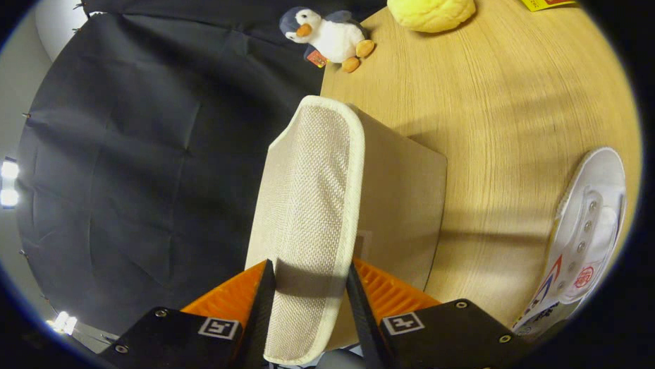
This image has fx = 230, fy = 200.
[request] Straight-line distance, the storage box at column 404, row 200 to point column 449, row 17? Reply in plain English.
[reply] Estimated: 316mm.
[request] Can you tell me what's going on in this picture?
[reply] A gripper with orange and black fingers is at the edge of a beige fabric bin on a wooden table, with a plush penguin and a few other items nearby.
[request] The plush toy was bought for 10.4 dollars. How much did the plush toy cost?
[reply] The plush toy cost 10.4 dollars.
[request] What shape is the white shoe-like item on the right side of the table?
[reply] Long with a rounded end
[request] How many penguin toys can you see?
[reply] Just one
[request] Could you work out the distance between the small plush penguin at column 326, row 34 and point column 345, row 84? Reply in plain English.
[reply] Just about 143mm.
